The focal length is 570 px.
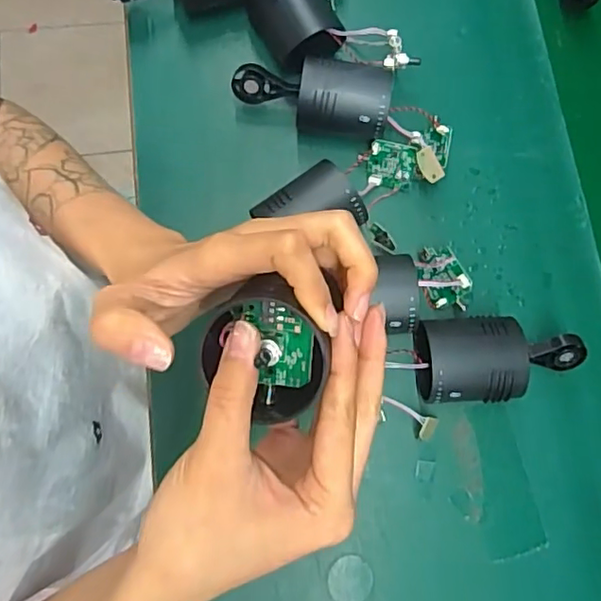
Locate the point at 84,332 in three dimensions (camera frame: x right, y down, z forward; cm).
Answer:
(-12.2, 1.4, 35.0)

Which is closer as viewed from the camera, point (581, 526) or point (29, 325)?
point (29, 325)

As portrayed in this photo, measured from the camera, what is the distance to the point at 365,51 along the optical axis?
1.418 feet

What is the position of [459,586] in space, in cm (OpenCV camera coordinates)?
(11.0, 18.7, 41.5)

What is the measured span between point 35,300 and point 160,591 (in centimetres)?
14.5

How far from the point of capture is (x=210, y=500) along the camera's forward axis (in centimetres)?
24.0

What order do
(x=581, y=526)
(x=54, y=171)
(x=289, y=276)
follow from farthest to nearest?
(x=581, y=526) > (x=54, y=171) > (x=289, y=276)

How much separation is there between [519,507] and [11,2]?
1.373 metres

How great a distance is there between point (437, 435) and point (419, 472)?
1.07 inches

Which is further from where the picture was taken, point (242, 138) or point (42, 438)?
point (242, 138)

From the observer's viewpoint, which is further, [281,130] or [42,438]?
[281,130]

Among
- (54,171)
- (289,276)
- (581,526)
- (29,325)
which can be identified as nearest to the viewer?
(289,276)

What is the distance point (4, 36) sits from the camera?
1.219 m

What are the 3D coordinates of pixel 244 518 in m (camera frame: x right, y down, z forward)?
(-0.020, 0.080, 0.240)

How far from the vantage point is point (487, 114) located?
439mm

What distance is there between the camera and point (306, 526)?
0.240 meters

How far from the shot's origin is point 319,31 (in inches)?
15.20

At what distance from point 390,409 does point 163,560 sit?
0.675 feet

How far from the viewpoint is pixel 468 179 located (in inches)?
17.09

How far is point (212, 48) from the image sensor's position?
442mm

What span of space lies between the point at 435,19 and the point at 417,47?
0.109ft

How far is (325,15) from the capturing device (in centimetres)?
39.0

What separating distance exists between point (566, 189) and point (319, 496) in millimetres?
326
